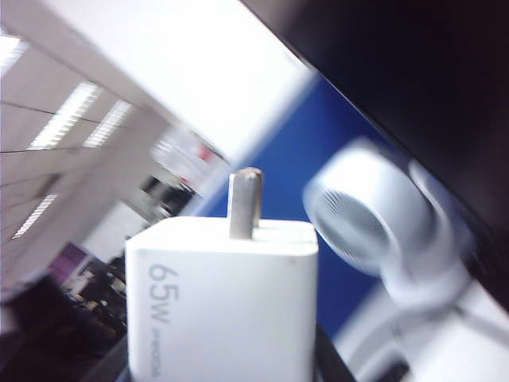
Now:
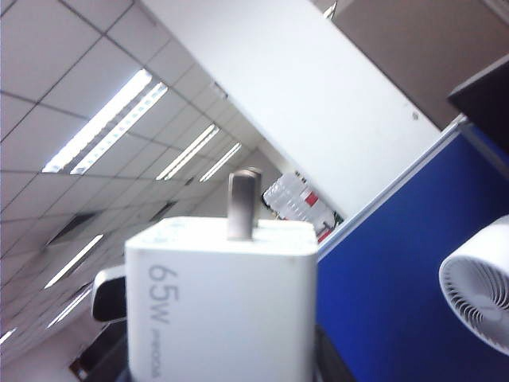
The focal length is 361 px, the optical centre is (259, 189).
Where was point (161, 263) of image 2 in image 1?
moved
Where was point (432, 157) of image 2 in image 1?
[295, 98]
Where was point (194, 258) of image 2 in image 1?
moved
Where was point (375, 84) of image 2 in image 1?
[253, 32]
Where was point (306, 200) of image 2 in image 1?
[200, 156]
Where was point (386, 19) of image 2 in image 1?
out of view
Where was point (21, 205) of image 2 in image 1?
out of view
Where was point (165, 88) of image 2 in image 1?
[23, 43]
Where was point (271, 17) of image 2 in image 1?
out of view
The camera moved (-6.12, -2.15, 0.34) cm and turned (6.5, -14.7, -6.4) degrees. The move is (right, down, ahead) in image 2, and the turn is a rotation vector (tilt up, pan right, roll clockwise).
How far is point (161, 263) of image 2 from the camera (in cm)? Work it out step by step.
Same point in image 1: it moved, so can't triangulate
Depth by eye ≈ 8.3 cm
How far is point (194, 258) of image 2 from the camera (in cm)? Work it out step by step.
Same point in image 1: it moved, so can't triangulate
Depth by eye ≈ 8.2 cm
